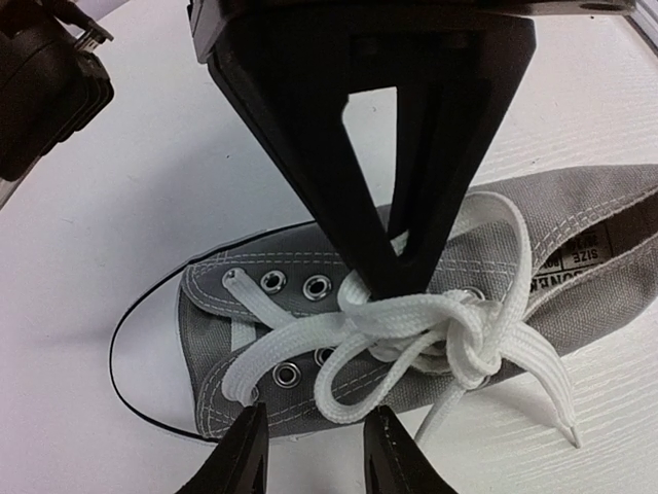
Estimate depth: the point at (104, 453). about 162 millimetres
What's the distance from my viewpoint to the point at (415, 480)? about 56 millimetres
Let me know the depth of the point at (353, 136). about 184 millimetres
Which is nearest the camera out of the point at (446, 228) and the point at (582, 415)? the point at (446, 228)
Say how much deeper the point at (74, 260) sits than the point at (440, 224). about 134 millimetres
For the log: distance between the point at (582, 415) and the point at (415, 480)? about 111 millimetres
